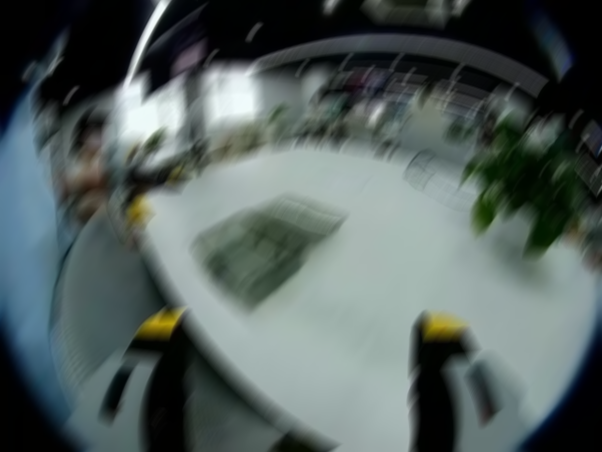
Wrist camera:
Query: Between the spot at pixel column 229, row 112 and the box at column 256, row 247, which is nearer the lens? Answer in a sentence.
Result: The nearer one is the box at column 256, row 247.
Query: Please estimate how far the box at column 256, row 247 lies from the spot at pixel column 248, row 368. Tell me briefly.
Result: Around 22.6cm, point to point.
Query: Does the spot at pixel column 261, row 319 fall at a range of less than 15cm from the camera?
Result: no
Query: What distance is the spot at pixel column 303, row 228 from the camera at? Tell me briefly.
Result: 36.9cm from the camera.
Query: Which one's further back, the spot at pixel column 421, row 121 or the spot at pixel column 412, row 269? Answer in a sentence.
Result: The spot at pixel column 421, row 121 is the farther one.
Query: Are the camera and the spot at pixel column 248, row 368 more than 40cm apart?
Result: no
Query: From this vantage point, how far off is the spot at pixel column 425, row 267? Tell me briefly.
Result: Roughly 29.8cm.
